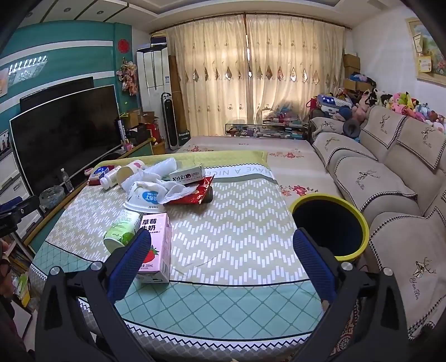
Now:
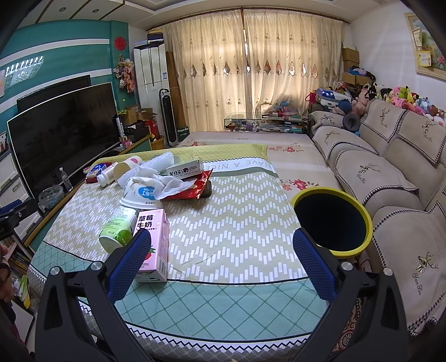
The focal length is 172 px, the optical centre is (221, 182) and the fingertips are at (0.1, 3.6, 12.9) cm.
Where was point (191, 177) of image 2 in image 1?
[193, 182]
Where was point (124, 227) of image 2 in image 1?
[128, 230]
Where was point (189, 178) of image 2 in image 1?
[192, 183]
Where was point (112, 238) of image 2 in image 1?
[116, 240]
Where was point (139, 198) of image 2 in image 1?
[143, 202]
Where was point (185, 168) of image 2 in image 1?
[187, 174]
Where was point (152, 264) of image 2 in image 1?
[156, 265]
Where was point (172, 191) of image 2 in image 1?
[175, 196]
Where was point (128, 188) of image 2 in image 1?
[132, 192]
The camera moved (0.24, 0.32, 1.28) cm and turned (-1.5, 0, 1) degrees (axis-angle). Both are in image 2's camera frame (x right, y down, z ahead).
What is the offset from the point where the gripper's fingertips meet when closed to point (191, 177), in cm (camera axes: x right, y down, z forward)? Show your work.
In image 1: (193, 182)
Lens distortion: small
Corrected for the turn = (193, 182) rotated by (1.5, 0, -1) degrees = (193, 178)
Disparity in x = 193 - 191 = 2 px, too small to triangulate
Depth by eye ≈ 35.5 cm
Right of the camera = (x - centre x) * depth / focal length = (191 - 221) * 35.5 / 172 = -6.2 cm
Down from the camera = (y - centre y) * depth / focal length = (177 - 182) * 35.5 / 172 = -1.0 cm
From the fingertips = (right, down, depth) - fingertips = (-6.2, -1.0, 35.5) - (0.1, 3.6, 12.9) = (-6.3, -4.6, 22.6) cm
Is that point where the fingertips would close? no
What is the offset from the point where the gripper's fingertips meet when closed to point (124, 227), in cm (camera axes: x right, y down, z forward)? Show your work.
In image 1: (128, 230)
Lens distortion: too large to triangulate
Depth by eye ≈ 23.4 cm
Right of the camera ≈ -15.3 cm
Down from the camera ≈ 7.2 cm
From the fingertips = (right, down, depth) - fingertips = (-15.3, 7.2, 23.4) - (0.1, 3.6, 12.9) = (-15.4, 3.6, 10.5) cm
Is that point where the fingertips would close? no
